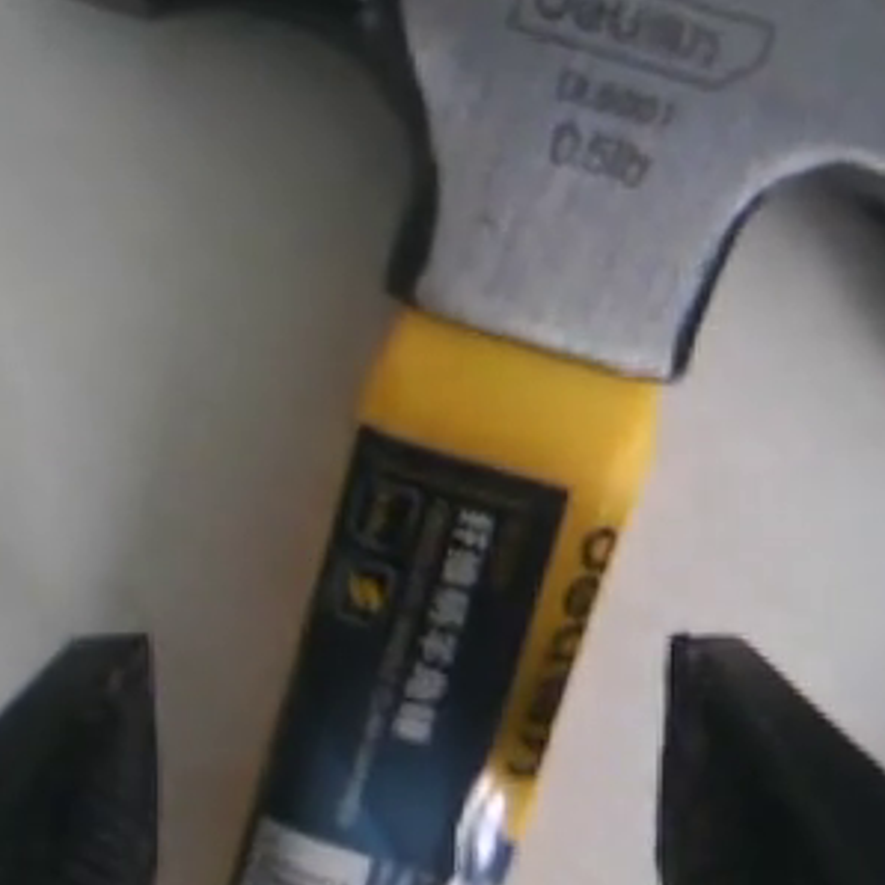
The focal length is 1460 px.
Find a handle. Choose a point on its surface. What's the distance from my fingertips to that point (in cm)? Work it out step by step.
Where the fingertips would meet: pixel (422, 741), depth ≈ 12.0 cm
Handle: pixel (497, 470), depth ≈ 11.9 cm
Ahead = object depth - fingertip depth = 11.9 - 12.0 = -0.1 cm
Right of the fingertips ≈ 0.6 cm
Down from the fingertips ≈ -2.2 cm
Straight-line distance = sqrt(ahead^2 + right^2 + down^2) = sqrt((-0.1)^2 + 0.6^2 + (-2.2)^2) = 2.3 cm
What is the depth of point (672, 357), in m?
0.118
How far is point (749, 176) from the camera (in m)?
0.115
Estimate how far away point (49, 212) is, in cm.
13.6
